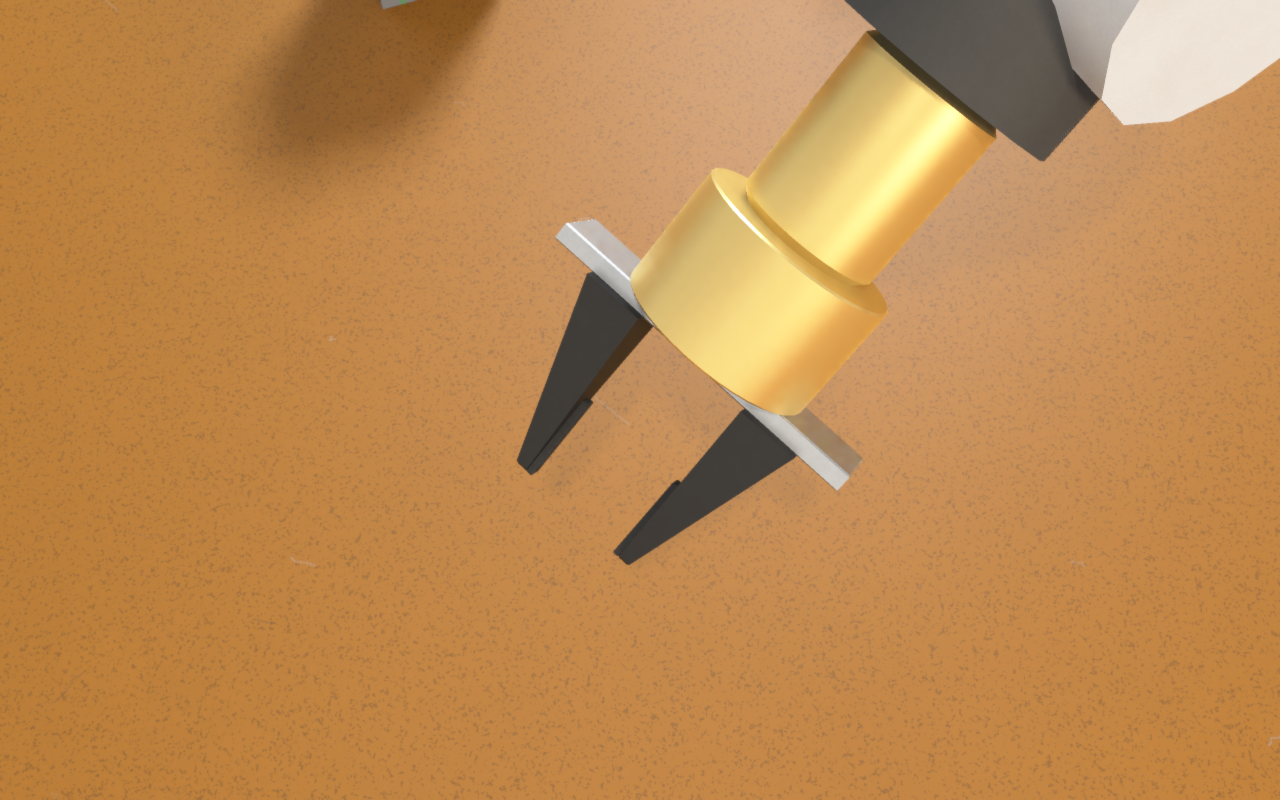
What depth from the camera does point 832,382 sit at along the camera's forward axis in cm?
61.4

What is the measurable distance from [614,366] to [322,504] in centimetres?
24.1

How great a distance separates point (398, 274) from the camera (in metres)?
0.645

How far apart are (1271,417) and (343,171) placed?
46.0 centimetres

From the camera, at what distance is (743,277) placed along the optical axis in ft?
1.118

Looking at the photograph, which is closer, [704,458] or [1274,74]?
[704,458]

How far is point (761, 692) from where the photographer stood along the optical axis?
544 mm

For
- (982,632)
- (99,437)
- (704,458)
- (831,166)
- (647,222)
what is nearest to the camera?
(831,166)

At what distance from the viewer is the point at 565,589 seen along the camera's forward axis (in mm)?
567

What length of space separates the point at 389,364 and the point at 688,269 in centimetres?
30.2

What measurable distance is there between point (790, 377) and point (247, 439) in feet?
1.093

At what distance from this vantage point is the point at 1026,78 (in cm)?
31.2

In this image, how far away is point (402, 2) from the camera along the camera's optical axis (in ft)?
2.393

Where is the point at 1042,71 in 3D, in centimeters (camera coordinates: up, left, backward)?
(7.7, -9.4, -31.2)

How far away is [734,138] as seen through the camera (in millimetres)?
683

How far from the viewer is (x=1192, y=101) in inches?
13.16

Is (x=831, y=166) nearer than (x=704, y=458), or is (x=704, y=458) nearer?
(x=831, y=166)

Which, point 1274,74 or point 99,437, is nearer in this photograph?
point 99,437

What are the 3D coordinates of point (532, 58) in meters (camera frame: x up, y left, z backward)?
(0.183, 0.057, -0.711)

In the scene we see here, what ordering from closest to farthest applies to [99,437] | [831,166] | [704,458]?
[831,166] < [704,458] < [99,437]

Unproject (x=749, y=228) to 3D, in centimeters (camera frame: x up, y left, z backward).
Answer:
(4.4, -2.8, -33.9)

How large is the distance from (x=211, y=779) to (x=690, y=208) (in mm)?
324

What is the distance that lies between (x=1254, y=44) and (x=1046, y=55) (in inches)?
2.29
